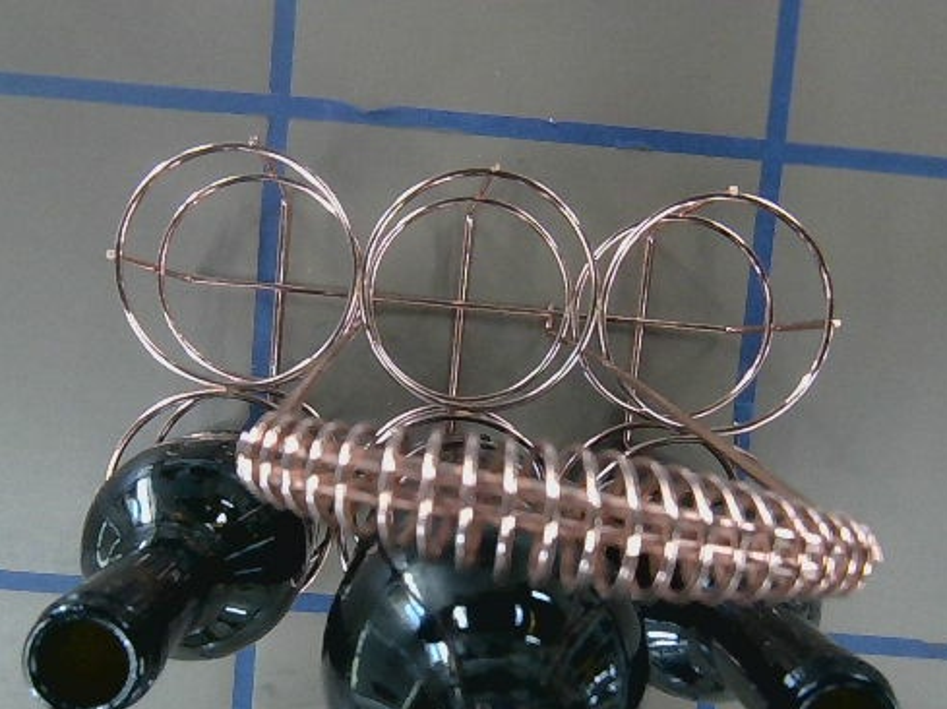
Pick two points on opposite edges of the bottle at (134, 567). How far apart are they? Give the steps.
Real size ≈ 6.0 cm
Opposite edges: (87, 516), (215, 656)
Size in pixels = √((215 − 87)² + (656 − 516)²) = 190 px
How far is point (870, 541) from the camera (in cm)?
12.9
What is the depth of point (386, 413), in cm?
43.9
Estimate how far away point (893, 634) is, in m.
0.461
